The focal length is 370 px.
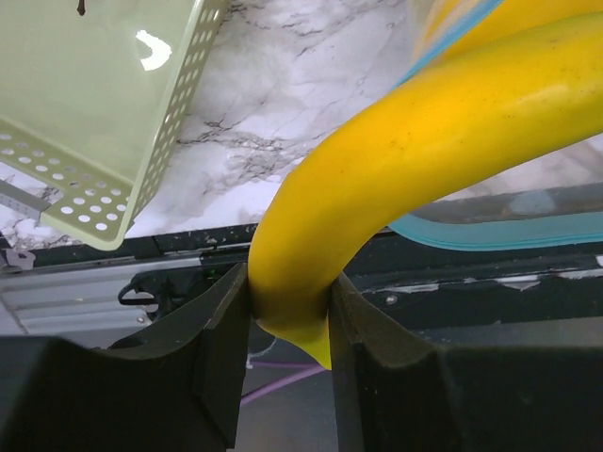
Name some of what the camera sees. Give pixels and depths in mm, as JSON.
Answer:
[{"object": "yellow toy banana", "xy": [424, 142], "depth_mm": 80}]

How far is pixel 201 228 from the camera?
377 mm

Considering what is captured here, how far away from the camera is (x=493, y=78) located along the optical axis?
0.240 ft

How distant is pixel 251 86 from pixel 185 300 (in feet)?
0.751

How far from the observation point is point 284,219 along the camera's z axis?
10.4cm

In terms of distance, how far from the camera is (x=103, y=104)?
32.0 centimetres

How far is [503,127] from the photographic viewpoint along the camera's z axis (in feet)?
0.244

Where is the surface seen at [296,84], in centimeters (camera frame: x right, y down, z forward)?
(-0.6, -11.9, 29.8)

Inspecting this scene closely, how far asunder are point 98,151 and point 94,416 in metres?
0.357

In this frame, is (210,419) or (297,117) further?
(297,117)

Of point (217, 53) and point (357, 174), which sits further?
point (217, 53)

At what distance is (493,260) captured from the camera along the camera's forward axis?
360 millimetres

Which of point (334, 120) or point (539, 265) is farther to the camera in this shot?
point (539, 265)

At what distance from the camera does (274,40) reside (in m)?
0.284

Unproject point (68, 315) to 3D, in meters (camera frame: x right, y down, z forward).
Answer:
(-0.301, 0.109, 0.467)

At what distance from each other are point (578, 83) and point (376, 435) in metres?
0.074

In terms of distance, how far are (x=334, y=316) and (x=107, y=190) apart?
304 millimetres

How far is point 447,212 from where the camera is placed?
1.121 feet
